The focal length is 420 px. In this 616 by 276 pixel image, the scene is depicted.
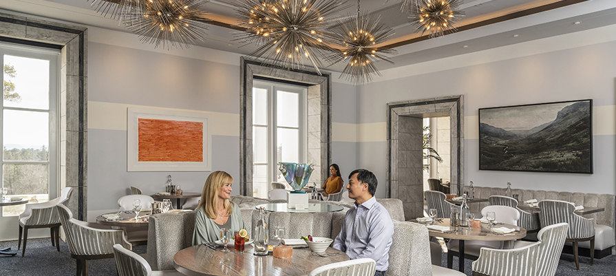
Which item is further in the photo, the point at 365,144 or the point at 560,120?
the point at 365,144

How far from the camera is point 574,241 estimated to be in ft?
18.7

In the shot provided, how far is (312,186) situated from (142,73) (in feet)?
12.8

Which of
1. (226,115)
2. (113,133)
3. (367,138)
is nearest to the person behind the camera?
(113,133)

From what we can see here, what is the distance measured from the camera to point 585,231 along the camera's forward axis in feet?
18.9

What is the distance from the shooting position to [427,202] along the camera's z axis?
752cm

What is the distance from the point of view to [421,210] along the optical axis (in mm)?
10273

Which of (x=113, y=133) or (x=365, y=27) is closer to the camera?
(x=365, y=27)

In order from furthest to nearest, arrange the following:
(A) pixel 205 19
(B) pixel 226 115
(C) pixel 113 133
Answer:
(B) pixel 226 115, (C) pixel 113 133, (A) pixel 205 19

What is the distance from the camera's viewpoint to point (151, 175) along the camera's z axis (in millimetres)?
7336

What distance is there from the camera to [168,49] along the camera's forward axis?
7484mm

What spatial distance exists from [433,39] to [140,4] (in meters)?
6.10

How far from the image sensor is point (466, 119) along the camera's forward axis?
845cm

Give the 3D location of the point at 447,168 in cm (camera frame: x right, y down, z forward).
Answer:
(481, 107, 1452)

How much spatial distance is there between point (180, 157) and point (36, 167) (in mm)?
2407

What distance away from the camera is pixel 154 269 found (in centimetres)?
355

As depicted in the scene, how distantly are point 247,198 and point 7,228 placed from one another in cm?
464

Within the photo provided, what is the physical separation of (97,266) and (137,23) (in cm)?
327

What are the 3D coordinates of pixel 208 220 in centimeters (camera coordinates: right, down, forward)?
(-82, 69, 351)

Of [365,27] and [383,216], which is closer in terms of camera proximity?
[383,216]

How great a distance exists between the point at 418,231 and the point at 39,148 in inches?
271

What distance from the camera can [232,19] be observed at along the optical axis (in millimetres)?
7516

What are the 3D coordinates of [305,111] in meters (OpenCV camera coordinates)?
(-0.05, -0.64, 10.36)
